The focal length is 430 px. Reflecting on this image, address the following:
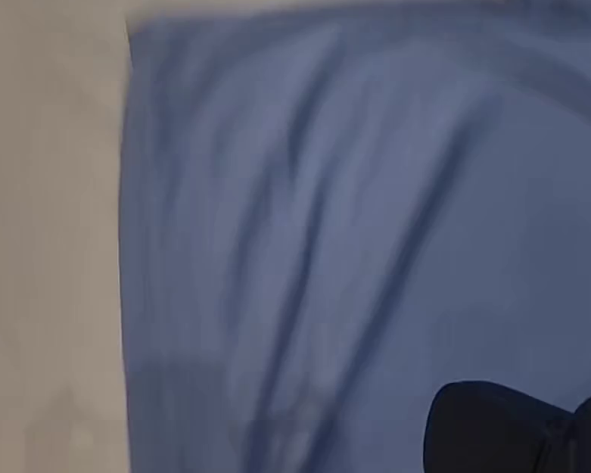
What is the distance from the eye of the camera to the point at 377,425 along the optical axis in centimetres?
23.3

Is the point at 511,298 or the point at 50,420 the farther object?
the point at 511,298

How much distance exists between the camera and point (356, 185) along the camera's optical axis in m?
0.311

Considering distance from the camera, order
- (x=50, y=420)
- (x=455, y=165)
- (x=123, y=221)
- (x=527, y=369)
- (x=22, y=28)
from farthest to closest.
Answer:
(x=22, y=28) > (x=455, y=165) > (x=123, y=221) > (x=527, y=369) > (x=50, y=420)

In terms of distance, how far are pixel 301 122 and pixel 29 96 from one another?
0.879 feet

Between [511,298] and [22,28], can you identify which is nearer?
[511,298]

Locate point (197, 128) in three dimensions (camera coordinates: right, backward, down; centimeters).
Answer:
(-7.8, -33.2, -8.7)

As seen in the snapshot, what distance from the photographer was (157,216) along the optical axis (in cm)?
28.7

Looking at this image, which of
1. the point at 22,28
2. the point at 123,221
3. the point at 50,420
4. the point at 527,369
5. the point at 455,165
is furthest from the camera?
the point at 22,28

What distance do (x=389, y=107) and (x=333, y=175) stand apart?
0.092m

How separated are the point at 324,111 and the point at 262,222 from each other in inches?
4.68

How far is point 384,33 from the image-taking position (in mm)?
411

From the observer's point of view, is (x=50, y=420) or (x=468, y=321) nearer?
(x=50, y=420)

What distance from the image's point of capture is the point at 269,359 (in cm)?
24.5

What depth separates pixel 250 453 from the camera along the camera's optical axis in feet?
0.713

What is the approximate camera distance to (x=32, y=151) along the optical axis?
0.311 m

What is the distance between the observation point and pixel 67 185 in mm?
296

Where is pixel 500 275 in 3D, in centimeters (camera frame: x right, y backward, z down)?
(14.2, -28.0, 2.9)

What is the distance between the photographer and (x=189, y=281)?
10.43 inches

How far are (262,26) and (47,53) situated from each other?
0.241m

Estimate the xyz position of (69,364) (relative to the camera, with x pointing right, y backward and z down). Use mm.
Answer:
(-132, -230, 82)

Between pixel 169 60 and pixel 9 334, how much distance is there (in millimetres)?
287

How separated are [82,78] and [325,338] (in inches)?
12.85
